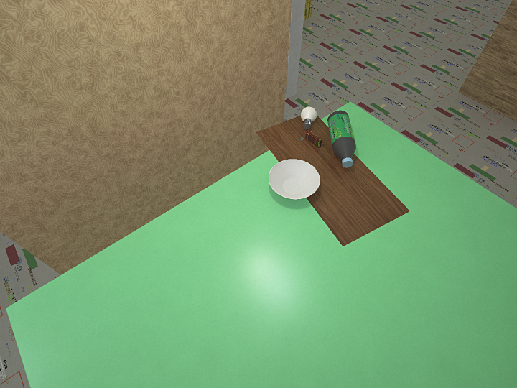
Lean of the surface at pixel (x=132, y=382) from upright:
90°
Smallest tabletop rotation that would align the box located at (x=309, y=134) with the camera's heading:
40°
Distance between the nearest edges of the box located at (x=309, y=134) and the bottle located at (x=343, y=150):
1.1 in
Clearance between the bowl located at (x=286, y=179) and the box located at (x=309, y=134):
4.2 in
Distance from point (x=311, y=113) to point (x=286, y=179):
10.4 in
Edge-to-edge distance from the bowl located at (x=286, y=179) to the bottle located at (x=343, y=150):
3.3 in
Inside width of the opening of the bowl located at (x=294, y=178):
5.6 in
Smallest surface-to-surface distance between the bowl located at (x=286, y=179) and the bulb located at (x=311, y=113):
6.4 in
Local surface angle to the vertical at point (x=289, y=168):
49°
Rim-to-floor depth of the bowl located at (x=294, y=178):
1.5 in
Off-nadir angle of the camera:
36°
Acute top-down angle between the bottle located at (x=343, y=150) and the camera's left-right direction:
90°
